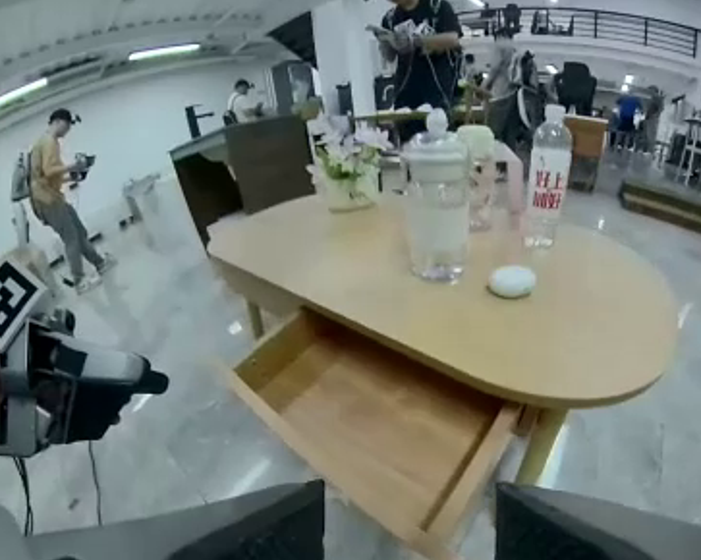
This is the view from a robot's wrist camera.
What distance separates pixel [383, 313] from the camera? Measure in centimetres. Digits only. 34.2
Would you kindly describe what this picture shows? A light wooden table with an open, empty drawer holds a flower arrangement, clear containers and a bottle, while several people stand in the large room behind it.
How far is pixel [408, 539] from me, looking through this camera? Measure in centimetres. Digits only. 15.8
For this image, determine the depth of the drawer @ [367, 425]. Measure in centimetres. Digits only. 32.9
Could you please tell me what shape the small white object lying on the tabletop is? It is a smooth, rounded oval.
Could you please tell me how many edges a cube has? Twelve edges
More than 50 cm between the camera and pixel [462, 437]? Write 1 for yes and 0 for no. 0
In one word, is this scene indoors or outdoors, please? Indoors
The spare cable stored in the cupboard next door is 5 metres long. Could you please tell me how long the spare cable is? 5 metres
